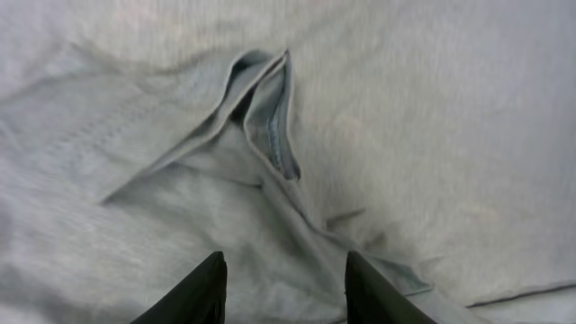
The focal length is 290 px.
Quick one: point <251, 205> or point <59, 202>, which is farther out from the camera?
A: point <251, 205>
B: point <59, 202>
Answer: A
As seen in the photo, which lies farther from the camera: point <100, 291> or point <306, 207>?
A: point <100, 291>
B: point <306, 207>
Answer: B
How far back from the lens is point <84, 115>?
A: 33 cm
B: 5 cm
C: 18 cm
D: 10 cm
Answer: D
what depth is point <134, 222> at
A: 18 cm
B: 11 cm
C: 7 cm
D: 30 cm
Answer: B
